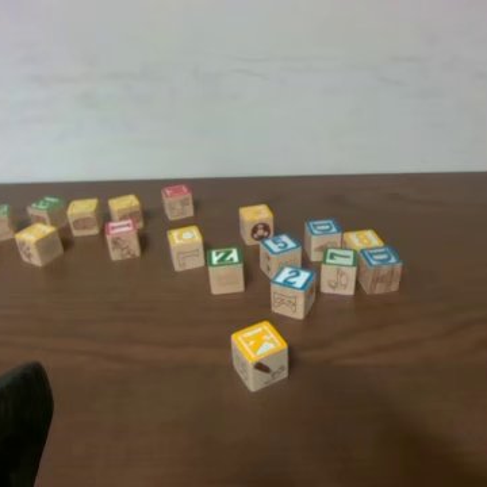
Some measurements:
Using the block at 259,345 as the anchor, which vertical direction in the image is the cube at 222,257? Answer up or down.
Up.
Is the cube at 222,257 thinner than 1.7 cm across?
No.
